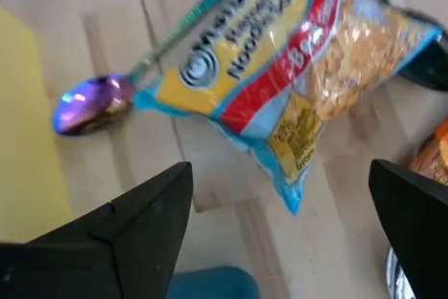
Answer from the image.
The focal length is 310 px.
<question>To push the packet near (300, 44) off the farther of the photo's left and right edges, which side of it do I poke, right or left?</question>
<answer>right</answer>
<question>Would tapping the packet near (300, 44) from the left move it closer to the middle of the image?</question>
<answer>no</answer>
